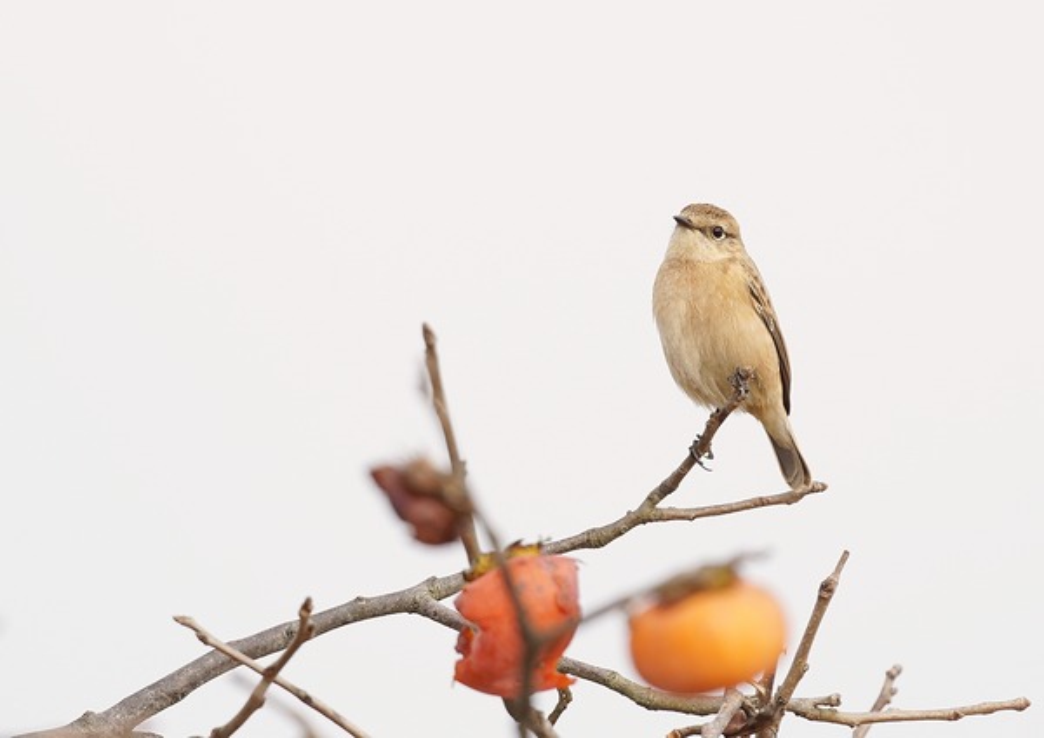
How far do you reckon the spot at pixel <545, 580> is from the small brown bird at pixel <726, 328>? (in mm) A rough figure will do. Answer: Approx. 483 mm
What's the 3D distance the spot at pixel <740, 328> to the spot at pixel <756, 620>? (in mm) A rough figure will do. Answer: Approx. 493 mm
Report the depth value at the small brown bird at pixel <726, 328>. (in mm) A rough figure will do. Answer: Approx. 840 mm
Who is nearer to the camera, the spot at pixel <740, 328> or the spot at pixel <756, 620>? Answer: The spot at pixel <756, 620>
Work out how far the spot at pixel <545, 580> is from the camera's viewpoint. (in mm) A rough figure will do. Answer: Approx. 366 mm
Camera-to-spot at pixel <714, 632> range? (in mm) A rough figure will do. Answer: Approx. 355 mm
